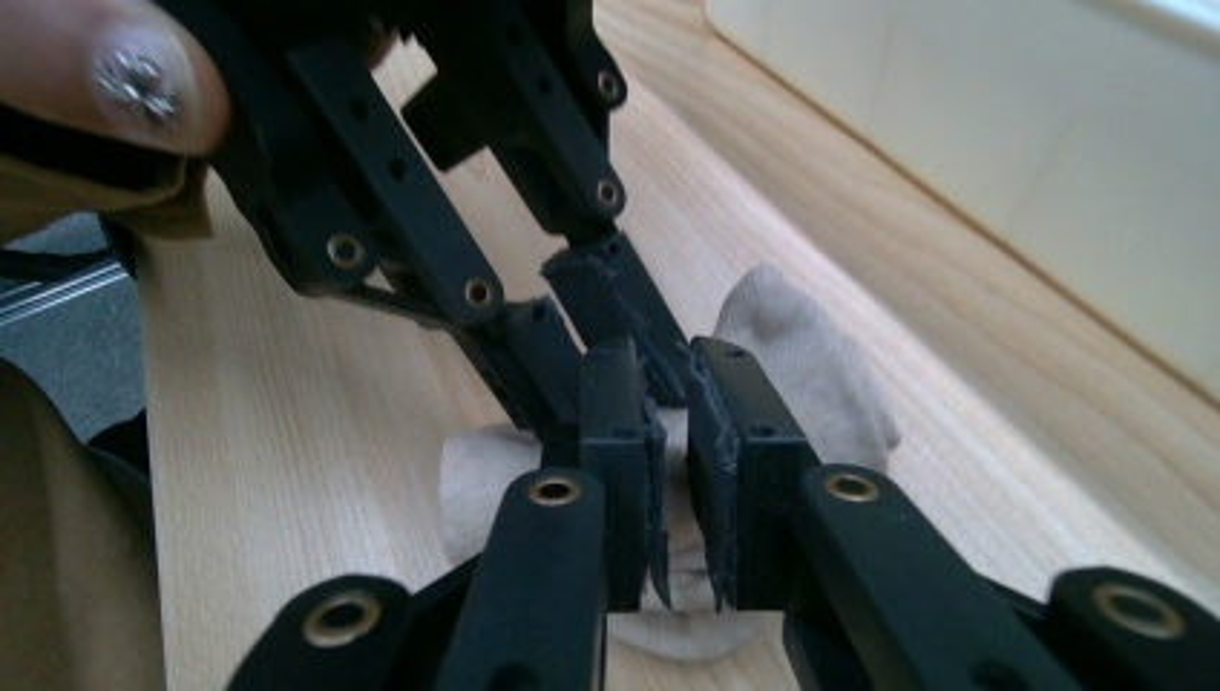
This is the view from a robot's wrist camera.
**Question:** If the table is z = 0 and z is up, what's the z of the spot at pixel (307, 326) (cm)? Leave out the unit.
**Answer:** 0.0

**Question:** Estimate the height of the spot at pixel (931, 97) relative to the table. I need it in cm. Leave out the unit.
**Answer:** 3.3

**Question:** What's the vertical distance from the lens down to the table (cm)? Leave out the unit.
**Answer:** 15.0

